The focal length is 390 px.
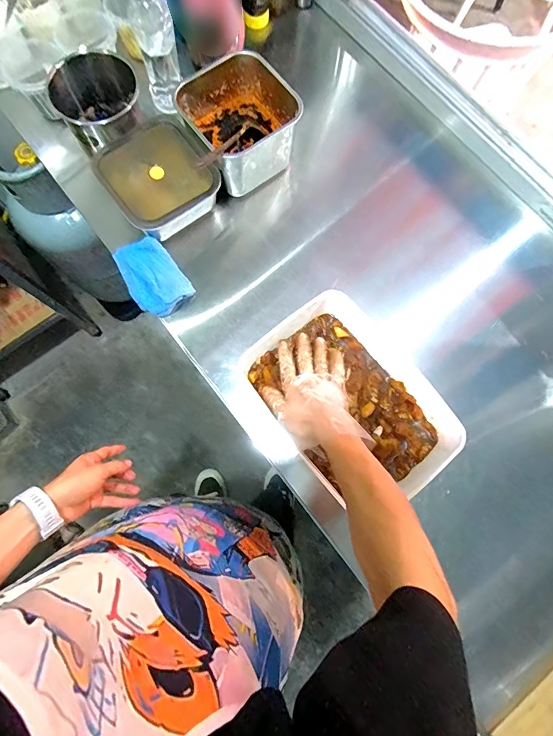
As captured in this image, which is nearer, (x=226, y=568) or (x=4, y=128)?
(x=226, y=568)

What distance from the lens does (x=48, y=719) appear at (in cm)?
17.8

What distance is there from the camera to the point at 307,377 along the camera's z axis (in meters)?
0.576

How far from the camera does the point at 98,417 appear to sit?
151.4 cm

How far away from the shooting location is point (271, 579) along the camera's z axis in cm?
50.2

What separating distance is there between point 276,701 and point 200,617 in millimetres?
91

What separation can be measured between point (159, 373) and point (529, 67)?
5.010 ft

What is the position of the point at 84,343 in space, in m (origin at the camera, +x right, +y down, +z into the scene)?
(-0.759, -0.098, 1.532)

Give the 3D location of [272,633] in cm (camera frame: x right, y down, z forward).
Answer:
(-0.4, 28.9, 42.2)

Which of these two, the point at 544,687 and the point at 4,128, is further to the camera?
the point at 4,128

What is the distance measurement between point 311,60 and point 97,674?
4.158ft

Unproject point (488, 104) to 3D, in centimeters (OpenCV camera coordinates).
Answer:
(62.6, -78.1, 114.6)

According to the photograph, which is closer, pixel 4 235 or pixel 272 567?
pixel 272 567

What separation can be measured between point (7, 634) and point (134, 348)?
143.3 centimetres

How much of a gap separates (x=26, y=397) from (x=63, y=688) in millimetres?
1558

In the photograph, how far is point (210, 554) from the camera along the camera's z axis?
17.83 inches

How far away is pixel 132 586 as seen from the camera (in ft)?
1.015

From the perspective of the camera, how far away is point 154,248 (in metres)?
0.690

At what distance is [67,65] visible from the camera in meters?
0.649

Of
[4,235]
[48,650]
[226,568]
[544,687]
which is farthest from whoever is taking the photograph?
[4,235]

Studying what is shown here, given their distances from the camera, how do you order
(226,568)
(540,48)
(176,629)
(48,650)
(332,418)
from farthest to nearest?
1. (540,48)
2. (332,418)
3. (226,568)
4. (176,629)
5. (48,650)

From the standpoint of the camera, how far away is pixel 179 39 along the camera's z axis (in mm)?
731

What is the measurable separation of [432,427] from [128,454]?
108.4 centimetres
